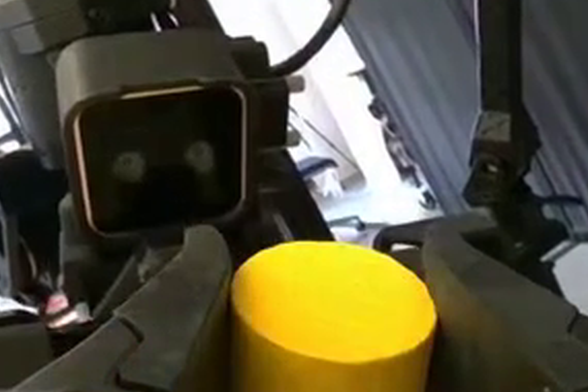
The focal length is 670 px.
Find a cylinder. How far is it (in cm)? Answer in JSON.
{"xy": [331, 304], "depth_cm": 9.1}
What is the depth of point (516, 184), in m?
0.76
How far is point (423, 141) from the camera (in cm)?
319.9
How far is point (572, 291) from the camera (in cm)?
232.5
